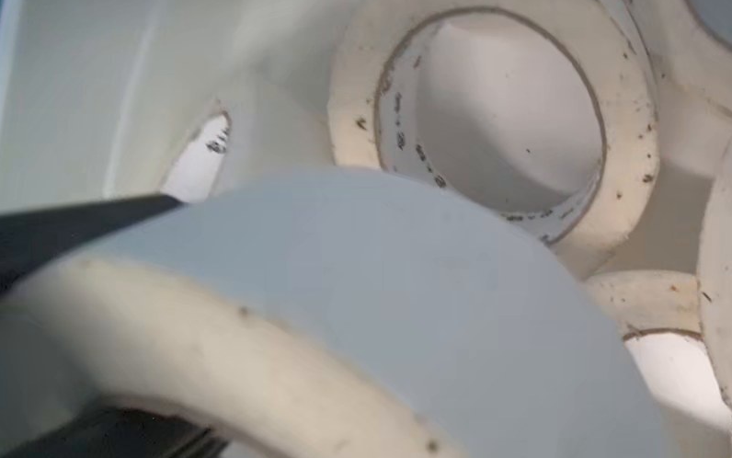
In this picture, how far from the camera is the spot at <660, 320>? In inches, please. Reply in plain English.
The spot at <660, 320> is at a depth of 7.2in.
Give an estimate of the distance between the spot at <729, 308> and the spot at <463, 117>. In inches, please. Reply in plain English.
Measured point to point, the spot at <729, 308> and the spot at <463, 117> are 5.9in apart.
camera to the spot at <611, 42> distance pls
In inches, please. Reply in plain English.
Looking through the camera, the spot at <611, 42> is about 7.3in away.
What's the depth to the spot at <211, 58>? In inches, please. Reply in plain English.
The picture puts the spot at <211, 58> at a depth of 12.9in.
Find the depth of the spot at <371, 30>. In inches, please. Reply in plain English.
The estimated depth of the spot at <371, 30> from the camera is 8.6in.
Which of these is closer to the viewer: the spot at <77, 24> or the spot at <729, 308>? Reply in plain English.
The nearer to the camera, of the spot at <77, 24> and the spot at <729, 308>, is the spot at <729, 308>.
